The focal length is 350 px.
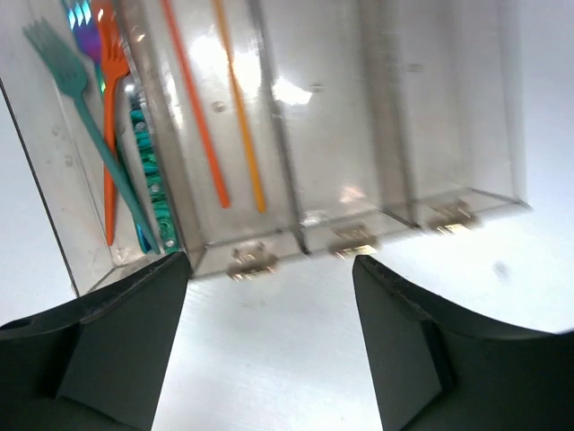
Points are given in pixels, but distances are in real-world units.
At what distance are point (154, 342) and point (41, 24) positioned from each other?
266mm

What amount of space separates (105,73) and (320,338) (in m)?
0.282

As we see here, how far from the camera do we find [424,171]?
29.8cm

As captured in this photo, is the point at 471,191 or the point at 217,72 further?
the point at 471,191

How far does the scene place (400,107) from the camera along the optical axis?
0.934 ft

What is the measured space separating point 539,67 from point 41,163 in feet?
1.355

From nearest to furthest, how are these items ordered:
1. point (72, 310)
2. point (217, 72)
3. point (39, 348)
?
point (39, 348), point (72, 310), point (217, 72)

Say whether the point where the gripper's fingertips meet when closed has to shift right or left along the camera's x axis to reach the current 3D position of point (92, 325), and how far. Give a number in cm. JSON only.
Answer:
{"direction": "left", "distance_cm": 3.7}

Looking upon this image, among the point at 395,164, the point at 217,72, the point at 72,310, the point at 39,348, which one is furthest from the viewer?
the point at 395,164

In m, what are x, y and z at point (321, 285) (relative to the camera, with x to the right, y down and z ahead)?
(0.034, 0.058, 0.314)

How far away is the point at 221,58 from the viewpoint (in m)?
0.268

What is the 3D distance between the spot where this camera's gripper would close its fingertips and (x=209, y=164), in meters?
0.157

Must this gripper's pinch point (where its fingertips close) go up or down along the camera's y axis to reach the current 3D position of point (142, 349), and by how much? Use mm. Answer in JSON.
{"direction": "down", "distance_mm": 22}

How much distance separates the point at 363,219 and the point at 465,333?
24.3 centimetres

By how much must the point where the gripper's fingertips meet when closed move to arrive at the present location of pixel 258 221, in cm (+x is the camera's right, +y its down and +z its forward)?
(-1.5, -1.7, 14.7)

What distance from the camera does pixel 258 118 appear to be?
0.915 ft

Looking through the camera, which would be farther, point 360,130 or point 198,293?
point 198,293

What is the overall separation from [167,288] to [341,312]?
22.3 centimetres

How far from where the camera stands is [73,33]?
0.250 metres

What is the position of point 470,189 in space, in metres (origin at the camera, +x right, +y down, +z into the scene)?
(0.163, -0.028, 0.304)

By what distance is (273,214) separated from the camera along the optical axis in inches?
11.67

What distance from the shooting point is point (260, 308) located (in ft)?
1.030

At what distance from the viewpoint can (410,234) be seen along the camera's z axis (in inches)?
12.20

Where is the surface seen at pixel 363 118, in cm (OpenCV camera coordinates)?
(6.5, -8.4, 28.5)

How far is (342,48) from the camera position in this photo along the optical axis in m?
0.272

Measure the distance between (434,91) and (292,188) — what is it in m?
0.140

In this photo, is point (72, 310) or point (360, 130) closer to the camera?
point (72, 310)
